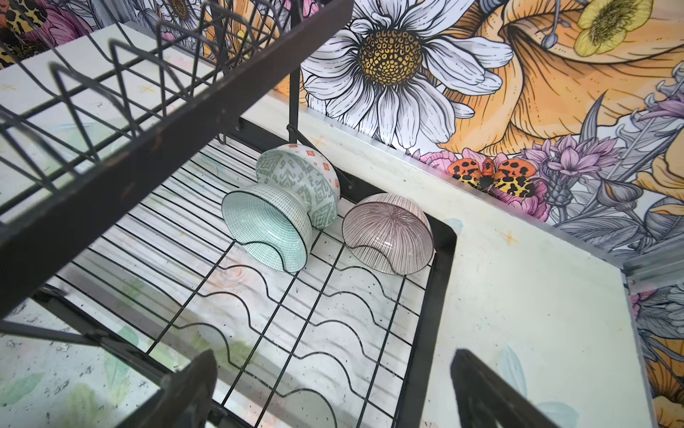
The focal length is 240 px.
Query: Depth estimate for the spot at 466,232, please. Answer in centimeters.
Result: 40.5 centimeters
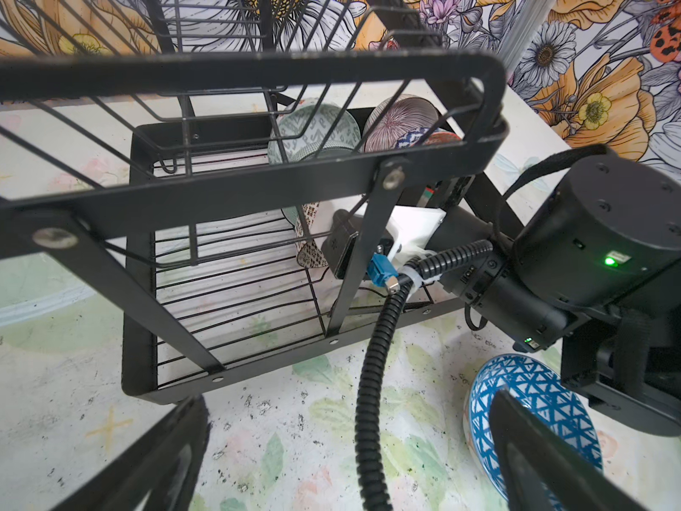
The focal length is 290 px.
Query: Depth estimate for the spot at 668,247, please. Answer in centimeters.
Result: 11.1 centimeters
